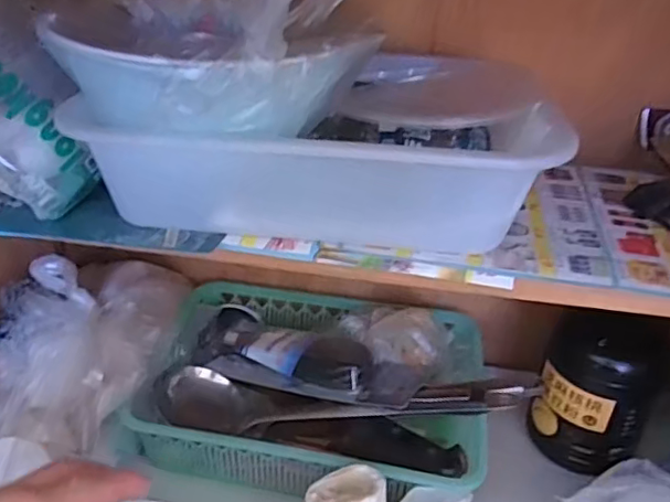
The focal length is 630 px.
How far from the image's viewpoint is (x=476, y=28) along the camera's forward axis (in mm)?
579

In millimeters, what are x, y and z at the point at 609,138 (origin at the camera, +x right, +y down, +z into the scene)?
(258, -106, 607)

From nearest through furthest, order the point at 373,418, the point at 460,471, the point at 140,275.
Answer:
the point at 460,471 < the point at 373,418 < the point at 140,275

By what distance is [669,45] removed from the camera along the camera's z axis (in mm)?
569

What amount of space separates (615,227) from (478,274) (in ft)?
0.424

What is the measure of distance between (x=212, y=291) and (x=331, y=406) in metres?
0.216

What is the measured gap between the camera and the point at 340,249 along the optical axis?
0.425m

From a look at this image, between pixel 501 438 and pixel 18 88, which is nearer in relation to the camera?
pixel 18 88

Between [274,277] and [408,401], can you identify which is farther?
[274,277]

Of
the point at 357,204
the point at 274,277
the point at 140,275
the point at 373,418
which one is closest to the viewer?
the point at 357,204

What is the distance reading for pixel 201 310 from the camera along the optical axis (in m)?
0.699

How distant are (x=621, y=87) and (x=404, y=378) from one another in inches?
13.26

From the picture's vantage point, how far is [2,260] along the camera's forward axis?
0.639 meters

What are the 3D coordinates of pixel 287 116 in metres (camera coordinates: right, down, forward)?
(-0.028, -0.080, 0.370)

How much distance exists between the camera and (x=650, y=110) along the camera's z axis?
0.593 metres

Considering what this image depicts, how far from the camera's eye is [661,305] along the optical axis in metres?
0.403

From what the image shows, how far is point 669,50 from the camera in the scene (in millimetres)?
572

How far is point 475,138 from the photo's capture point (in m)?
0.460

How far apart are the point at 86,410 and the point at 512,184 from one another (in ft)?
1.298

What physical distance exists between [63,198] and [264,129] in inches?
6.61

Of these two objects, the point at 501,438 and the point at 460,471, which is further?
the point at 501,438

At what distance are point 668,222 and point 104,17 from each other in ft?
1.451

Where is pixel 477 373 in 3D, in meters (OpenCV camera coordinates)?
(0.145, 0.126, 0.651)
